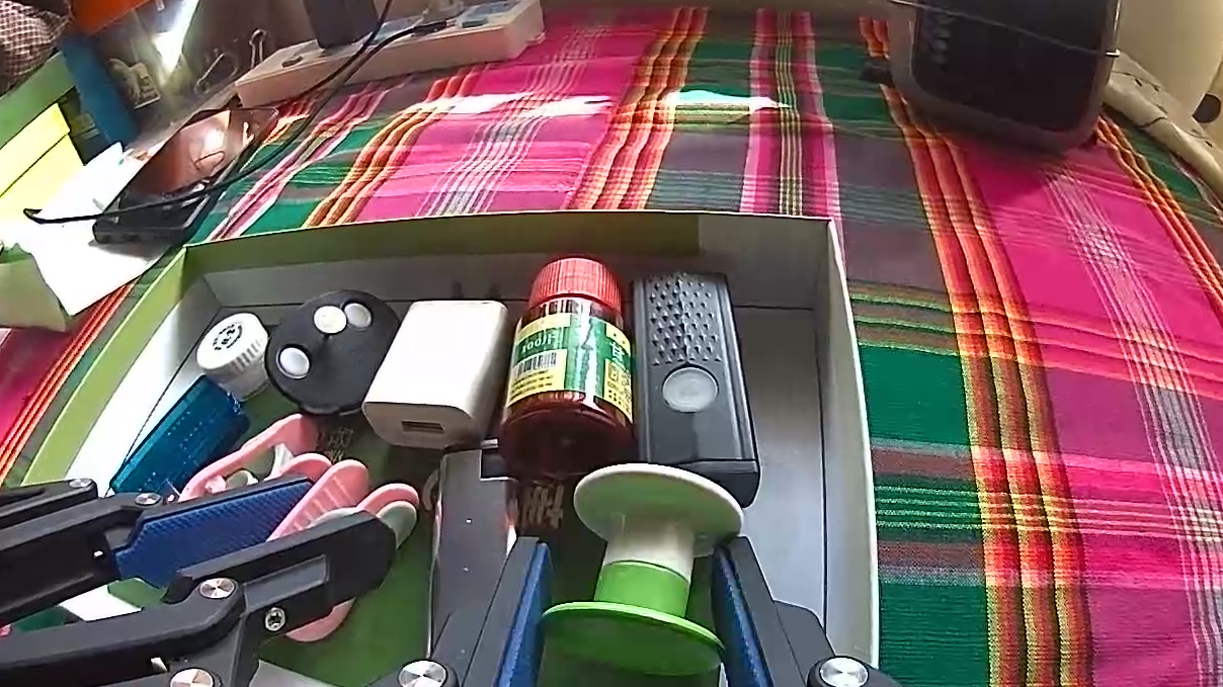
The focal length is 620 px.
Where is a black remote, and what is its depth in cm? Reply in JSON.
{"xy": [696, 370], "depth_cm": 14.5}
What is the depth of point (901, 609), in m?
0.127
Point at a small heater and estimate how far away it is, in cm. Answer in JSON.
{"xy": [1009, 16], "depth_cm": 20.5}
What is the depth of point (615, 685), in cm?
12.2
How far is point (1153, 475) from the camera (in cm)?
13.5
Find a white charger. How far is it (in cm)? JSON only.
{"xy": [437, 375], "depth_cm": 15.5}
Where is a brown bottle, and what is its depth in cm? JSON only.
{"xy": [569, 370], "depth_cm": 13.8}
